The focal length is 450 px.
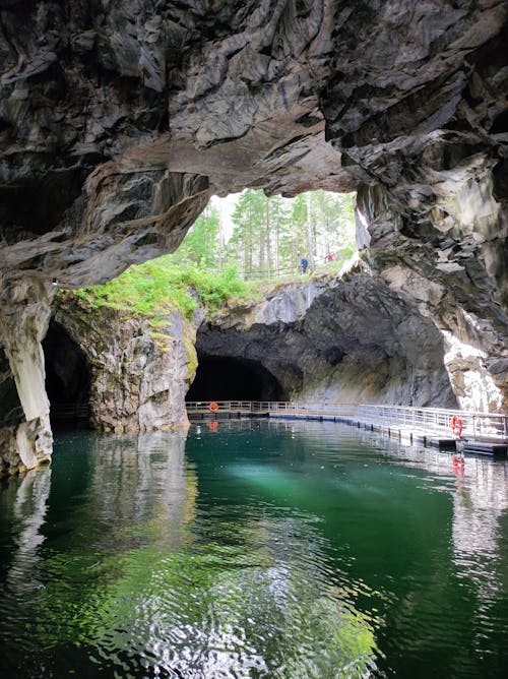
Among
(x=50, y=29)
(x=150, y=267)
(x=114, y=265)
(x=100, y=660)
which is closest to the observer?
(x=100, y=660)

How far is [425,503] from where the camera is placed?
35.1 ft

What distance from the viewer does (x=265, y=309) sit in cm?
3453

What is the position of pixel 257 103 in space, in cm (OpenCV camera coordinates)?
(6, -385, 739)

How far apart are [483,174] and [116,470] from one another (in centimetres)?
1315

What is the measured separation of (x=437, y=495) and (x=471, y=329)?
31.0 feet

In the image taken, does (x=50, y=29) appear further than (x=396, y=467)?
No

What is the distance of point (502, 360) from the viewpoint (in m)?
17.8

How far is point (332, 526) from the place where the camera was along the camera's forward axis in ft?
30.3

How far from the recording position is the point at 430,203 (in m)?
10.5

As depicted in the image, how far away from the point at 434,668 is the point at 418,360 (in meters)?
28.3

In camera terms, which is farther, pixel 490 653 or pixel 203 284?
pixel 203 284

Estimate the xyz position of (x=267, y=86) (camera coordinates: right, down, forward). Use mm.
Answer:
(214, -3935, 7070)

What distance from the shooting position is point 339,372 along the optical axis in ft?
127

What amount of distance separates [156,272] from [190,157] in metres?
21.6

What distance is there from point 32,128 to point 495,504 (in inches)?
471

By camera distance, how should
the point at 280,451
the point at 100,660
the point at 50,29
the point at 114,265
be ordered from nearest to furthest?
the point at 100,660
the point at 50,29
the point at 114,265
the point at 280,451

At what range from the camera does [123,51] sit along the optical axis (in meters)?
6.27

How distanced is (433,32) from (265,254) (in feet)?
137

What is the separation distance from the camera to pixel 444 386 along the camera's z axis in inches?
1174

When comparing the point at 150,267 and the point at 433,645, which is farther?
the point at 150,267

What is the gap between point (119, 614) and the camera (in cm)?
568

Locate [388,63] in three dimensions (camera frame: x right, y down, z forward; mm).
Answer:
(1860, -3812, 6270)
